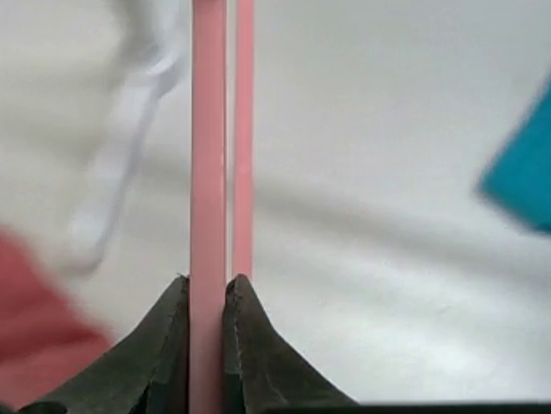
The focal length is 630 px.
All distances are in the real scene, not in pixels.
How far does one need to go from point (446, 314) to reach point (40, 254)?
31.0 cm

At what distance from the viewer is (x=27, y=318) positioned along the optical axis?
0.440 meters

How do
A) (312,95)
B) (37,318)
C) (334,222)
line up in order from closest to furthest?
1. (37,318)
2. (334,222)
3. (312,95)

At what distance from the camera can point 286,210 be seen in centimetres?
49.2

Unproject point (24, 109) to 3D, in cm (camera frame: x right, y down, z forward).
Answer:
(-21.8, -8.5, 53.5)

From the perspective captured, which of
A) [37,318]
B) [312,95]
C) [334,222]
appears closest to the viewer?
[37,318]

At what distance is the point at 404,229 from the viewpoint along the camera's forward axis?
483 mm

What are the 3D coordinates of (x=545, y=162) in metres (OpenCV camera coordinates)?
(0.201, -0.033, 0.484)

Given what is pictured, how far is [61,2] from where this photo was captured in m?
0.575

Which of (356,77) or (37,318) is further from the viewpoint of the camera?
(356,77)

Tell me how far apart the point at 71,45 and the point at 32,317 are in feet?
0.829

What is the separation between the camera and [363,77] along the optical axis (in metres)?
0.532

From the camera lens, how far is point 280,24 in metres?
0.555

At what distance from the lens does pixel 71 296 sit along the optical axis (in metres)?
0.469

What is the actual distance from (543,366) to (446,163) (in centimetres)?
16.3

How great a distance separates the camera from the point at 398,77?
1.742 feet

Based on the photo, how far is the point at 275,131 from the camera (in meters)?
0.517

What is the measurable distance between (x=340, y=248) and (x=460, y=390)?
0.422ft

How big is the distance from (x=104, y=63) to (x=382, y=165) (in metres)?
0.257

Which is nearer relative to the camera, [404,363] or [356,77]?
[404,363]

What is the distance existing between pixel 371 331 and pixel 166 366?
381 mm

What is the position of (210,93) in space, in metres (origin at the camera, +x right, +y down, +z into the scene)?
(-0.014, -0.024, 0.132)

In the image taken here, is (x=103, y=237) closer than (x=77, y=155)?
Yes
